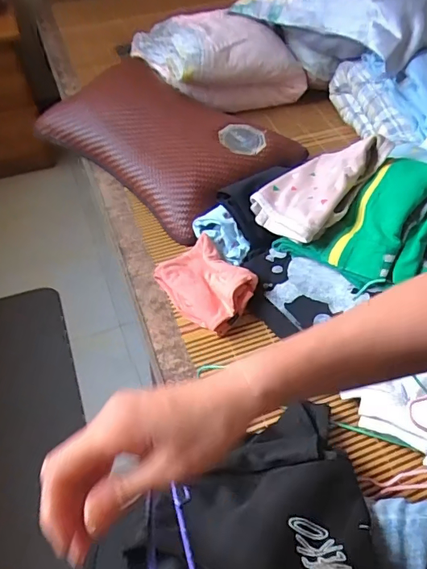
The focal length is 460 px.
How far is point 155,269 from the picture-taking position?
69.6 cm

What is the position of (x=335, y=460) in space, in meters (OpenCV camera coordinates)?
(0.127, 0.183, 0.474)

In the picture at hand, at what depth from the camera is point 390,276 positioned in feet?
1.88

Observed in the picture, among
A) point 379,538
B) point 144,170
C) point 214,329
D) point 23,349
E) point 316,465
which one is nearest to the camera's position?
point 379,538

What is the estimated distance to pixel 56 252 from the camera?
143.4 centimetres

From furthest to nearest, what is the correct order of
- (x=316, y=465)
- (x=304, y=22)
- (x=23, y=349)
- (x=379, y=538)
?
1. (x=23, y=349)
2. (x=304, y=22)
3. (x=316, y=465)
4. (x=379, y=538)

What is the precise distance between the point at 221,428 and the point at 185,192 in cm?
53.7

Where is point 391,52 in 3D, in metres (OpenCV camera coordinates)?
(0.322, -0.420, 0.827)

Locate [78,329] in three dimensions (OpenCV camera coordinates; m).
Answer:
(-0.372, 0.123, 1.260)

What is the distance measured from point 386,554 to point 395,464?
5.65 inches

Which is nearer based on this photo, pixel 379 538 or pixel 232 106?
pixel 379 538

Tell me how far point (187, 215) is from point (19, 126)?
0.85 m

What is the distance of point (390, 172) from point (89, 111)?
0.56 m

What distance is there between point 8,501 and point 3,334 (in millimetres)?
425

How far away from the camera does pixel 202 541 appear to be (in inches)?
15.66

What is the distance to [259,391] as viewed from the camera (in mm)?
279

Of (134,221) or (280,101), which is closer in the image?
(134,221)

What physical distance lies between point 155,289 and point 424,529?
17.47 inches

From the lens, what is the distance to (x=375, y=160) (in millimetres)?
601

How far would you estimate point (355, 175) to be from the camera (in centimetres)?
60.5

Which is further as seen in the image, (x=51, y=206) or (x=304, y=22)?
(x=51, y=206)

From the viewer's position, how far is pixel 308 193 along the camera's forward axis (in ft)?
2.14

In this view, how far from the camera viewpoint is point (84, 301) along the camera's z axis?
1.27 meters
